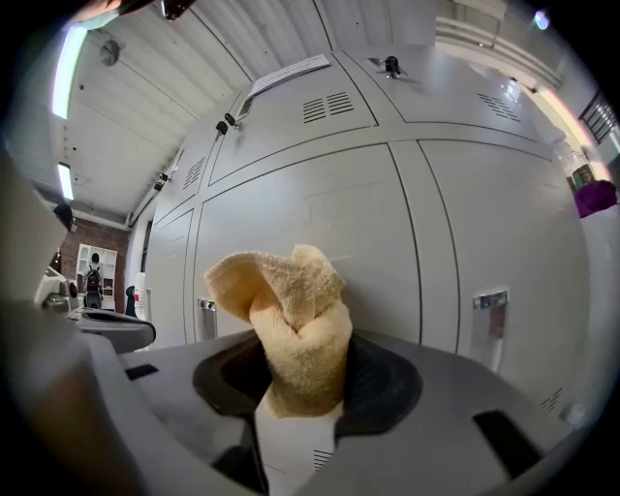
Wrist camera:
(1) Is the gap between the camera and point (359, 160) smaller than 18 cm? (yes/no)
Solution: Yes
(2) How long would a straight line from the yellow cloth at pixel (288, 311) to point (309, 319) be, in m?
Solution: Estimated: 0.011 m.
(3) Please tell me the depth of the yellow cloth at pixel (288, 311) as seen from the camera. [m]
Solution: It's roughly 0.068 m from the lens.
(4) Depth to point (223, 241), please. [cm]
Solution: Estimated at 16.2 cm.
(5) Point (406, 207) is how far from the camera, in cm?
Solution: 10.0 cm from the camera.
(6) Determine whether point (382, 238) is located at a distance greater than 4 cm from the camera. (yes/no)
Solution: Yes
